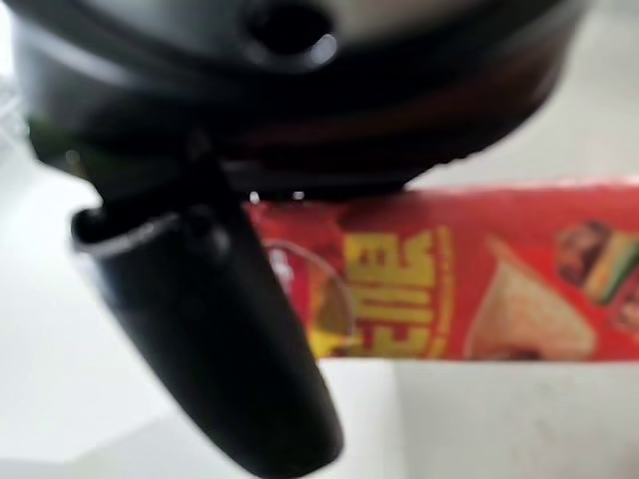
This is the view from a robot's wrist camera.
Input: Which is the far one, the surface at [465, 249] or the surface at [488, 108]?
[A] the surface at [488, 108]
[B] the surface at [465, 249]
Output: [B]
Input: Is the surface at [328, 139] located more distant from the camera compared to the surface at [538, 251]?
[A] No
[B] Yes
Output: [A]
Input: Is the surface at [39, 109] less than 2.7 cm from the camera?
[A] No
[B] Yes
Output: [A]
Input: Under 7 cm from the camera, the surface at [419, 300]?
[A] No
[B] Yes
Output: [A]
